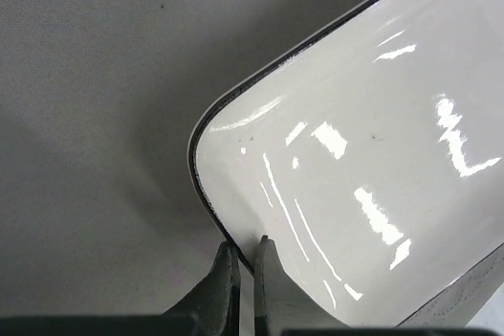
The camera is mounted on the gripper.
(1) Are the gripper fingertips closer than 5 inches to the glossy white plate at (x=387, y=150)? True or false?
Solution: True.
